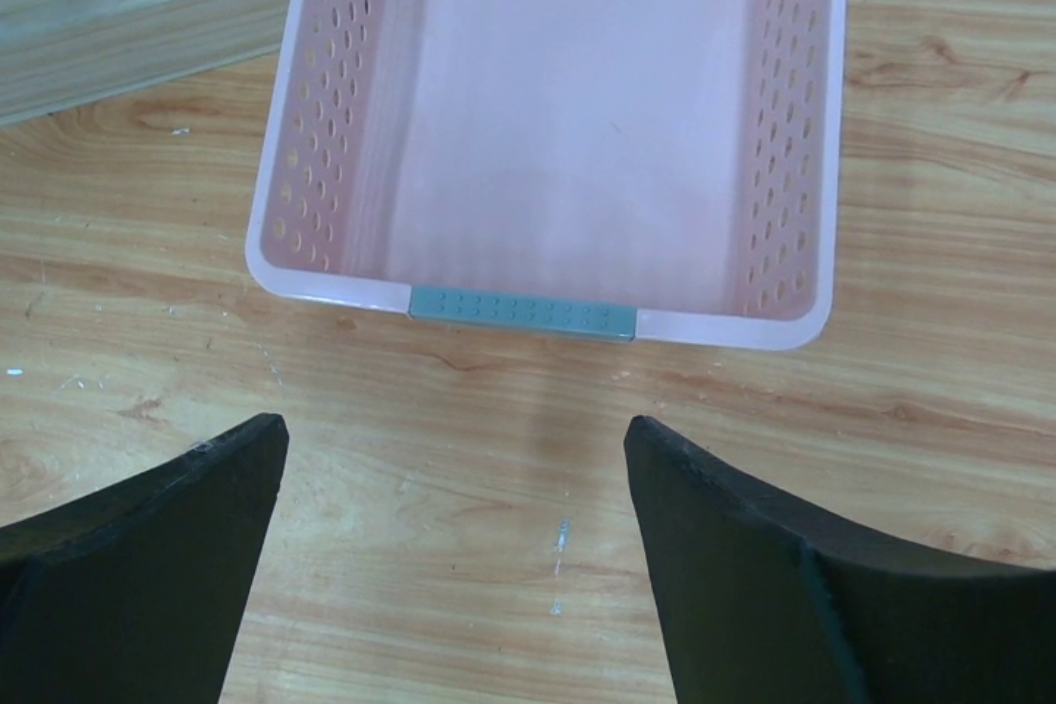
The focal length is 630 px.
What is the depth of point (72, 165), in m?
0.338
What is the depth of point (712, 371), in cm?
29.3
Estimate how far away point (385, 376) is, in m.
0.306
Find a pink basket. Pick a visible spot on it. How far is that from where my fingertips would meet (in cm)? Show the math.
Where the fingertips would meet: pixel (454, 431), depth ≈ 14.9 cm
Pink basket: pixel (552, 162), depth ≈ 31.4 cm
Forward = object depth − fingertip depth = 31.4 − 14.9 = 16.5 cm
Right of the fingertips ≈ 4.2 cm
Down from the fingertips ≈ -11.2 cm
Straight-line distance = √(forward² + right² + down²) = √(16.5² + 4.2² + (-11.2)²) = 20.4 cm
